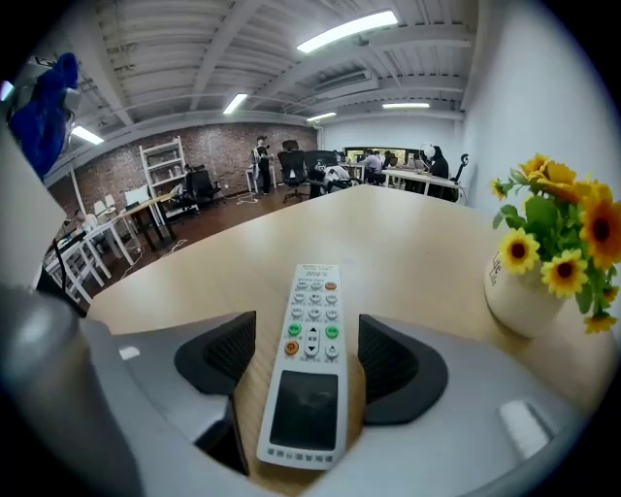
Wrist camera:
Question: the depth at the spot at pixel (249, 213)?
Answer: 2.56 m

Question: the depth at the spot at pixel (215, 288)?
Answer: 0.15 m

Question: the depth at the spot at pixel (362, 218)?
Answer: 0.30 m

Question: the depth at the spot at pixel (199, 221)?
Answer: 2.41 m

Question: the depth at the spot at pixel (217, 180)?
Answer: 3.55 m

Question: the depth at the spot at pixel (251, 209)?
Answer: 2.74 m

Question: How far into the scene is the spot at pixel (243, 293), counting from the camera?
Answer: 0.14 m

